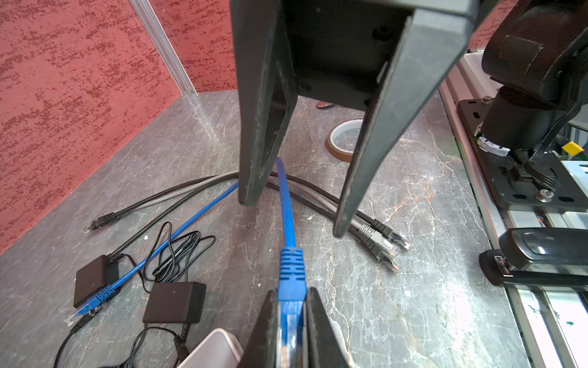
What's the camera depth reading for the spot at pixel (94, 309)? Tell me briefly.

Depth: 24.3 cm.

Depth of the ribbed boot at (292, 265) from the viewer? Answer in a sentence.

The camera is 9.5 cm from the ribbed boot at (292, 265).

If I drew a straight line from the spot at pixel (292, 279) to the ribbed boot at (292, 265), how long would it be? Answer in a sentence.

It's about 0.6 cm.

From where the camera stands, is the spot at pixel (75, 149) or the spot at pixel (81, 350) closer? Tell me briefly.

The spot at pixel (81, 350), by the look of it.

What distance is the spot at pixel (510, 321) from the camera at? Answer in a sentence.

It's roughly 16.6 cm from the lens.

